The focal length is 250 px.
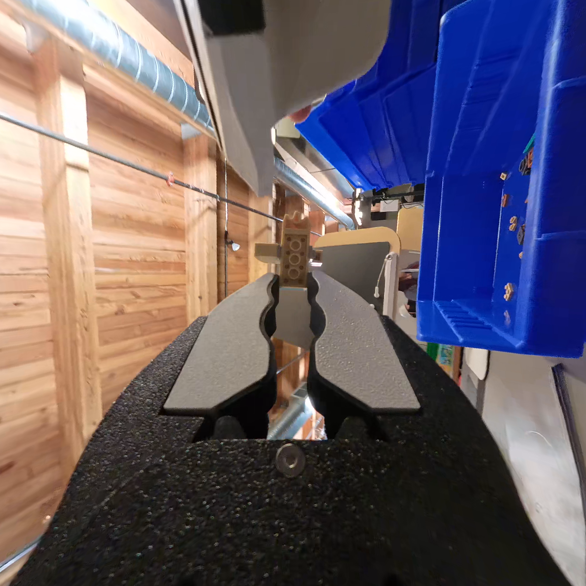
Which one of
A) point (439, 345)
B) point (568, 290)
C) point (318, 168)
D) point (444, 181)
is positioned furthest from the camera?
point (318, 168)

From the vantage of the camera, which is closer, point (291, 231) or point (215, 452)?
point (215, 452)

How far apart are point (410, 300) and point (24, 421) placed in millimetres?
2734

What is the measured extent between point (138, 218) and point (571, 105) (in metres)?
2.96

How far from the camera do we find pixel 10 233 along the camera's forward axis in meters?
1.69

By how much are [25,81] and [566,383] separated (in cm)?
300.2

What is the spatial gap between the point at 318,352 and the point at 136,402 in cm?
5.2

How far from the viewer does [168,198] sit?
2.75 m

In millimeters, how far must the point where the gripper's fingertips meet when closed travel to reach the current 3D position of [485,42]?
209

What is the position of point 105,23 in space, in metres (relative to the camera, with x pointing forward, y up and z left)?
(1.403, 1.537, 1.069)

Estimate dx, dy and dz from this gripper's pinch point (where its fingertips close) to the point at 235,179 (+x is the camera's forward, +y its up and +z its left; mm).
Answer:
(3547, 1692, 863)

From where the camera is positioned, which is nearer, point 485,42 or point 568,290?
point 568,290

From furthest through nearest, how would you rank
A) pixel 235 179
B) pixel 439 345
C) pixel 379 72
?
pixel 235 179, pixel 439 345, pixel 379 72

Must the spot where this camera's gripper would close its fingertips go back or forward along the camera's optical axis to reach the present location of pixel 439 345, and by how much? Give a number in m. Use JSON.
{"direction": "forward", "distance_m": 1.479}

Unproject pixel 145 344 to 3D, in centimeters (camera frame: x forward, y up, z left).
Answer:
(260.1, -54.1, 156.1)

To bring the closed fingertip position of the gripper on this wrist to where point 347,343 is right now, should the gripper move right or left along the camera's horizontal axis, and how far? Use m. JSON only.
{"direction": "right", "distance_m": 0.019}

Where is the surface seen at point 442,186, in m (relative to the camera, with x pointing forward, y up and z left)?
(0.391, 0.169, -0.238)

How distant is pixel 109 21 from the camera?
142.2 centimetres

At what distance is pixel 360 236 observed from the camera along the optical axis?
0.60m

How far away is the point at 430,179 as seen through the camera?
398 millimetres

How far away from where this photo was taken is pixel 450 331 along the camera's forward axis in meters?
0.18

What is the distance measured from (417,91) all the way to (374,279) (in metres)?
0.36

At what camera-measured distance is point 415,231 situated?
168.0 cm

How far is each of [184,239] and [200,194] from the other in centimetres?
56.1

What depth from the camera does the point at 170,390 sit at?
0.07 metres

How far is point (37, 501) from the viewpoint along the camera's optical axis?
1.90 meters

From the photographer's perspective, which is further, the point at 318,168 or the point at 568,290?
the point at 318,168
